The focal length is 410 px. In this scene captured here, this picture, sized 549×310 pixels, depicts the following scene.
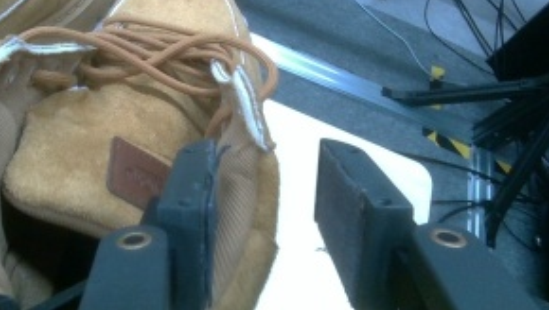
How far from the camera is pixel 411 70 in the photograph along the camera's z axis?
59.13 inches

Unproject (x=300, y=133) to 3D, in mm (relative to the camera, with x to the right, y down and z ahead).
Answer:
(29, -26, 504)

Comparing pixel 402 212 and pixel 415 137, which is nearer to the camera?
pixel 402 212

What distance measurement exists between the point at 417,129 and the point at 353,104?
230 millimetres

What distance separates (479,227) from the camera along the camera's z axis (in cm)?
130.0

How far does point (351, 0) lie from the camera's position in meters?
1.57

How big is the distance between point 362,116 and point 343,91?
0.10 m

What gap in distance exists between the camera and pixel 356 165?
3.62 inches

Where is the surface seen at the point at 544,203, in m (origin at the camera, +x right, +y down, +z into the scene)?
(0.805, 0.144, 1.329)

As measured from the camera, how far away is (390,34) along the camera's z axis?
154.7 cm

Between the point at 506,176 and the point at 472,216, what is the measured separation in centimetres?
15.1

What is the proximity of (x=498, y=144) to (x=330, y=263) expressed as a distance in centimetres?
119.2

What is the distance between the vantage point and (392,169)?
1.712 feet

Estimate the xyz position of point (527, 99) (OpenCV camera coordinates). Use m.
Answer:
(0.724, -0.162, 1.264)

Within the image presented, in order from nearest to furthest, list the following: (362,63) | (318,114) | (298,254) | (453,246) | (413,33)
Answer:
(453,246) → (298,254) → (318,114) → (362,63) → (413,33)

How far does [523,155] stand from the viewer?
4.142 ft

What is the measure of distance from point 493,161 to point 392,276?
150.6cm

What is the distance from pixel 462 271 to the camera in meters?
0.07

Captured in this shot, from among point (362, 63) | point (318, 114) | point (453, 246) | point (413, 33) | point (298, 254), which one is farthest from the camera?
point (413, 33)

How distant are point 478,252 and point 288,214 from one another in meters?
0.39

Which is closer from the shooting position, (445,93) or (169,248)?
(169,248)

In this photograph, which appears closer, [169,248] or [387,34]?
[169,248]

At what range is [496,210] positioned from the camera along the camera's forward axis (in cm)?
128.7
